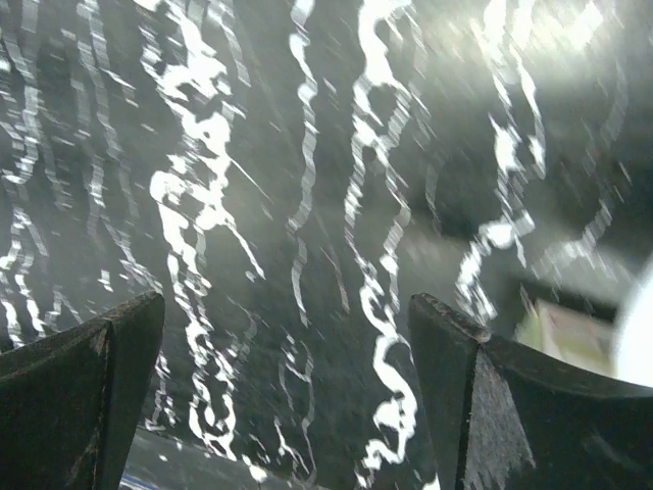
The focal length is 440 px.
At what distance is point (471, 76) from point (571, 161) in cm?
5.7

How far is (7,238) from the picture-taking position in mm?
347

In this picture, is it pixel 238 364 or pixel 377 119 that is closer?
pixel 377 119

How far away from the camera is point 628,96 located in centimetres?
18.0

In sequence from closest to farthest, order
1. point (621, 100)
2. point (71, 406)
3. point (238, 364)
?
point (71, 406) → point (621, 100) → point (238, 364)

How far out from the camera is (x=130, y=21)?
248mm

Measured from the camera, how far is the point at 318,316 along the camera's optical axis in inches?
10.37

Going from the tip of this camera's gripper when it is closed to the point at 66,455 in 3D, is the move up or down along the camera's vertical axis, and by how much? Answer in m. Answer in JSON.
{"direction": "down", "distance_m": 0.023}

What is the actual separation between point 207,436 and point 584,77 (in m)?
0.327

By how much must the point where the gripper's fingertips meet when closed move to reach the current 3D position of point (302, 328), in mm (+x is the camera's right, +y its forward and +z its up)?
(0, 121, -32)

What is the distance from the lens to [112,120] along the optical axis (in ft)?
0.896

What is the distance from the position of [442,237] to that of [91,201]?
0.777 ft

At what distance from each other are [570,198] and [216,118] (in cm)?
18.3

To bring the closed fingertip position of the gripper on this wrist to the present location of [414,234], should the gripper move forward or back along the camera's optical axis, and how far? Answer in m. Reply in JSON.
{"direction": "forward", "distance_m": 0.079}

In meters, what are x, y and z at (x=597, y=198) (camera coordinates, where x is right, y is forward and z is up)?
(0.116, 0.194, 0.020)

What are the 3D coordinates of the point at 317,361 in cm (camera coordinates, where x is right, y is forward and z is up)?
(-0.6, 27.4, -7.2)

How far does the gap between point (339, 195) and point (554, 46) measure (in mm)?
114

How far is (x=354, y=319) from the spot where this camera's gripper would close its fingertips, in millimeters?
113

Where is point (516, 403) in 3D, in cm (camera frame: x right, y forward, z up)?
(3.2, 7.6, -2.7)

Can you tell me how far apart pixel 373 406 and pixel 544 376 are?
20.7 cm

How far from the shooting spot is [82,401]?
0.300 ft

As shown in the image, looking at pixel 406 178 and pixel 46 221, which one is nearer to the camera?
pixel 406 178

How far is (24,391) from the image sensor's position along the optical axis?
7.2cm

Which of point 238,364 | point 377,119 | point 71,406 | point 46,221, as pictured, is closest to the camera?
point 71,406

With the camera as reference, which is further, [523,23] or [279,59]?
[279,59]

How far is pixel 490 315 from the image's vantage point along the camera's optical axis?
227mm

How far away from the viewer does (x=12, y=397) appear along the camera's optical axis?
69mm
